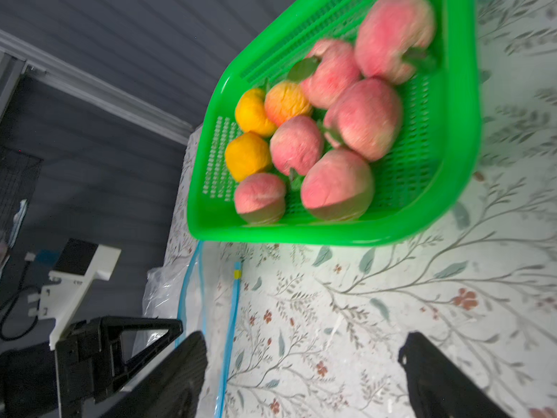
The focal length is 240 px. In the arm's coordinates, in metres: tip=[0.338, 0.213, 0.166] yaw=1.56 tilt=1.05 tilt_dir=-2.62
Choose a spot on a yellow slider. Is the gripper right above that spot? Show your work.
Yellow slider: pixel (237, 274)
Where the gripper would land: (429, 327)
Gap right in the image ≈ -0.289 m
Gap up in the image ≈ 0.063 m
Image right, in the arm's axes = (cos(yaw), sin(yaw)) = (cos(1.56), sin(1.56)) = (0.011, 1.000)
Image up, in the arm's axes = (-sin(yaw), cos(yaw)) = (-1.000, 0.011)
Move = gap right × image right + gap up × image up = -0.289 × (0.011, 1.000) + 0.063 × (-1.000, 0.011) = (-0.066, -0.288) m
New position = tip + move = (0.338, 0.213) + (-0.066, -0.288) = (0.272, -0.075) m
Length of the move = √((-0.066)² + (-0.288)²) = 0.295 m
Lined up (within 0.02 m)? 0.295 ≥ 0.02, so no
